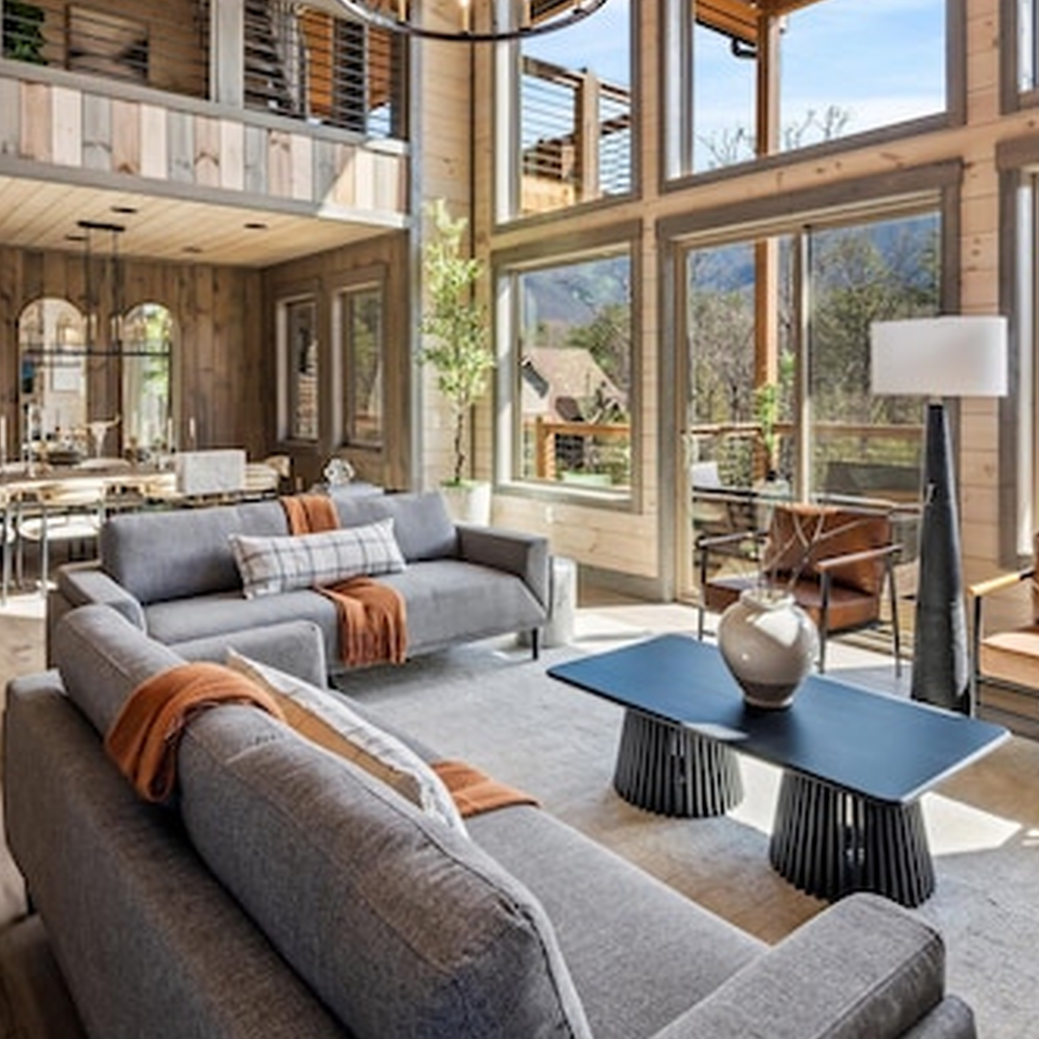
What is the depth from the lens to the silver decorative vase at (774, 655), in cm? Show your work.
Edges: (767, 587), (767, 709)
Actual size across the view ≈ 34.6 cm
Size in the image = 709 − 587 = 122 px
Focal length ≈ 910 px
Distance = focal length × actual size ÷ size in the image = 910 × 34.6 ÷ 122 = 258.1 cm
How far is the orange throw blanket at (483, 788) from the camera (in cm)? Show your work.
Edges: (442, 760), (536, 808)
Actual size across the view ≈ 22.3 cm
Size in the image = √((536 − 442)² + (808 − 760)²) = 106 px
Distance = focal length × actual size ÷ size in the image = 910 × 22.3 ÷ 106 = 191.4 cm
